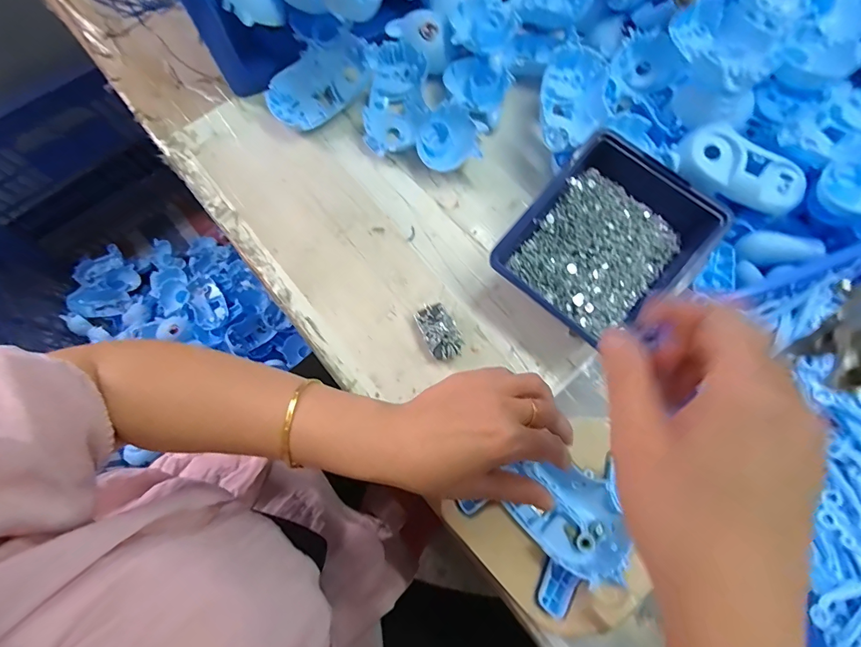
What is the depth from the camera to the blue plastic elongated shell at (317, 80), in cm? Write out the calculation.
Edges: (279, 121), (363, 41)
True span across the view ~ 12.5 cm
Span in pixels = sqrt((363 - 279)**2 + (121 - 41)**2) = 116 px
Focal length ~ 410 px
Depth = focal length * true span / span in pixels = 410 * 12.5 / 116 = 44.2 cm
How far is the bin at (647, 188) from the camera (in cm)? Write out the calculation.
Edges: (668, 169), (552, 315)
True span across the view ~ 16.8 cm
Span in pixels = sqrt((668 - 552)**2 + (315 - 169)**2) = 186 px
Depth = focal length * true span / span in pixels = 410 * 16.8 / 186 = 37.0 cm
